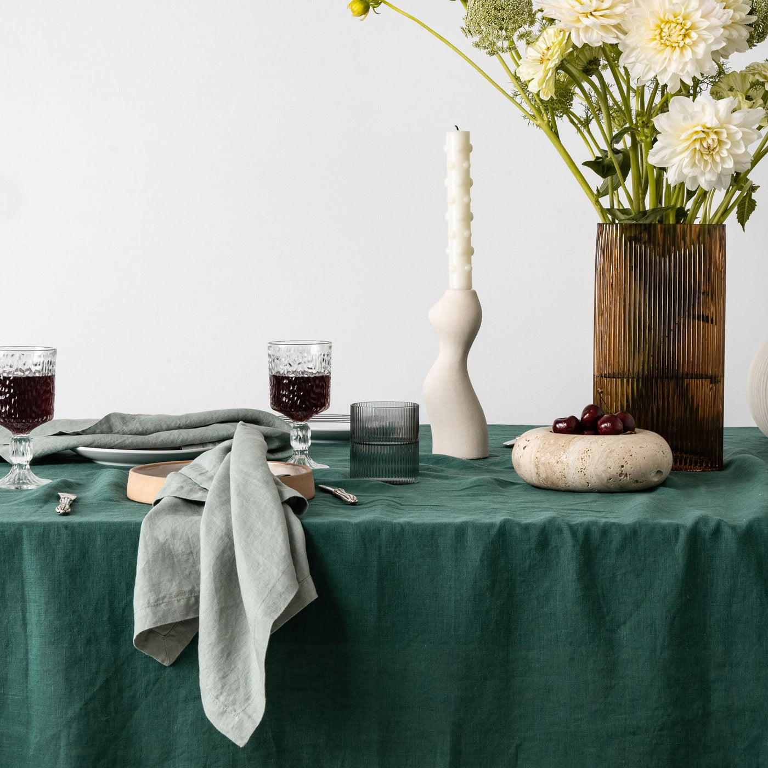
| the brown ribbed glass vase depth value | 1.64 meters |
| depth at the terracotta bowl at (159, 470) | 1.60 meters |
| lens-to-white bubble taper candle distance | 1.78 meters |
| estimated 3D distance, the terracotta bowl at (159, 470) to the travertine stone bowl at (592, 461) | 0.49 meters |
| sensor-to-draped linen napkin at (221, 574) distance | 1.39 meters |
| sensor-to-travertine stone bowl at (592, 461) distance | 1.54 meters |
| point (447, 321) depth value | 1.77 meters |
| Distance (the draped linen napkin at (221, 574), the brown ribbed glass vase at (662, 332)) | 0.60 meters |
